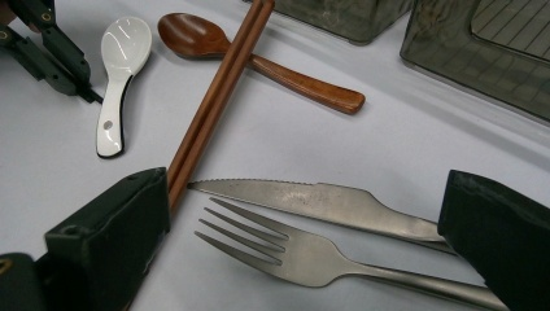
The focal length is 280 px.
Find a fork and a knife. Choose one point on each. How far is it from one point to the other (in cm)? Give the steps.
Fork: pixel (304, 261), depth ≈ 12.3 cm
Knife: pixel (339, 204), depth ≈ 13.7 cm
Difference across the image ≈ 2.9 cm
Depth difference = 13.7 - 12.3 = 1.4 cm
Total distance = √(difference across the image² + depth difference²) = √(2.9² + 1.4²) = 3.2 cm
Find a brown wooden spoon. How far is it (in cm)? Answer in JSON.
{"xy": [193, 36], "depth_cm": 22.0}
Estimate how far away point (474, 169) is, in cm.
14.1
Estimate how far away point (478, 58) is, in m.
0.155
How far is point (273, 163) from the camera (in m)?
0.157
